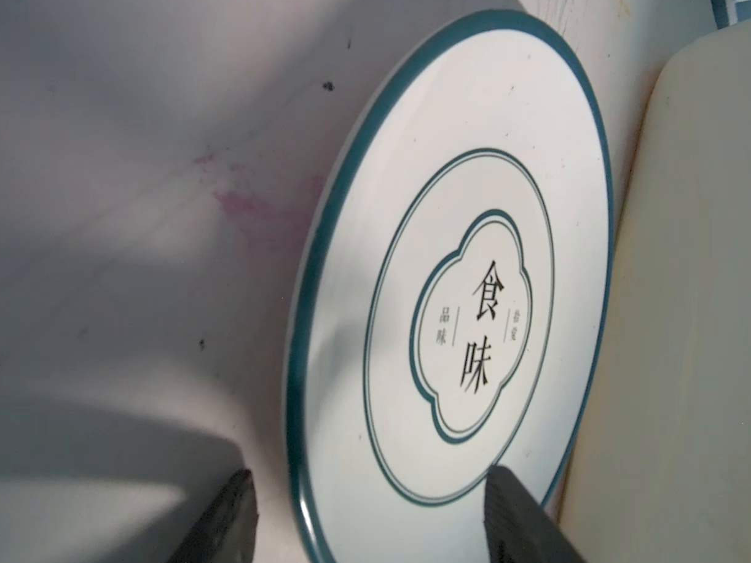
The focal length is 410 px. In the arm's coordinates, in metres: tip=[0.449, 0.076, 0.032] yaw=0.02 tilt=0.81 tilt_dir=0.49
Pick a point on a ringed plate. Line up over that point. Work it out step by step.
Ringed plate: at (458, 254)
Spot straight below the gripper: (334, 464)
Gap right in the image ≈ 0.059 m
Gap up in the image ≈ 0.042 m
Image right, in the arm's axes = (cos(yaw), sin(yaw)) = (cos(0.02), sin(0.02)) = (1.000, 0.020)
Image up, in the arm's axes = (-sin(yaw), cos(yaw)) = (-0.020, 1.000)
Move = gap right * image right + gap up * image up = 0.059 * (1.000, 0.020) + 0.042 * (-0.020, 1.000) = (0.058, 0.043) m
New position = tip + move = (0.449, 0.076) + (0.058, 0.043) = (0.507, 0.119) m
Distance to move = sqrt(0.058^2 + 0.043^2) = 0.072 m
Lined up before the move (within 0.02 m)? 0.072 >= 0.02, so no
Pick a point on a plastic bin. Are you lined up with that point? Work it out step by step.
Plastic bin: at (719, 292)
Spot straight below the gripper: (334, 464)
Gap right in the image ≈ 0.205 m
Gap up in the image ≈ 0.015 m
Image right, in the arm's axes = (cos(yaw), sin(yaw)) = (cos(0.02), sin(0.02)) = (1.000, 0.020)
Image up, in the arm's axes = (-sin(yaw), cos(yaw)) = (-0.020, 1.000)
Move = gap right * image right + gap up * image up = 0.205 * (1.000, 0.020) + 0.015 * (-0.020, 1.000) = (0.205, 0.019) m
New position = tip + move = (0.449, 0.076) + (0.205, 0.019) = (0.654, 0.095) m
Distance to move = sqrt(0.205^2 + 0.019^2) = 0.206 m
Lined up (within 0.02 m)? 0.206 >= 0.02, so no
